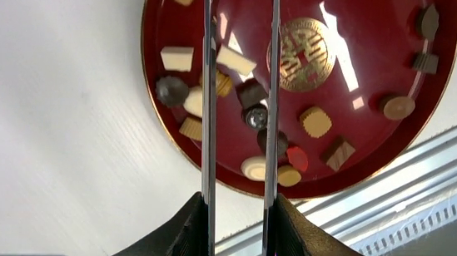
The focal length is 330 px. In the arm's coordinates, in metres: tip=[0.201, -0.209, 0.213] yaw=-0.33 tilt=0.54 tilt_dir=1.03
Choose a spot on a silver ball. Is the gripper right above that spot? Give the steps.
Silver ball: pixel (256, 116)
Going straight down, the gripper lands at: (216, 110)
Gap right in the picture ≈ 0.040 m
Gap up in the picture ≈ -0.004 m
Picture right, in the arm's axes = (cos(yaw), sin(yaw)) = (cos(-0.33), sin(-0.33)) = (0.946, -0.324)
Picture up, in the arm's axes = (-sin(yaw), cos(yaw)) = (0.324, 0.946)
Move = gap right * picture right + gap up * picture up = 0.040 * (0.946, -0.324) + (-0.004) * (0.324, 0.946) = (0.037, -0.017) m
Target = tip + move = (0.201, -0.209) + (0.037, -0.017) = (0.238, -0.226) m
Length of the move = sqrt(0.037^2 + (-0.017)^2) = 0.041 m
Lined up (within 0.02 m)? 0.041 >= 0.02, so no
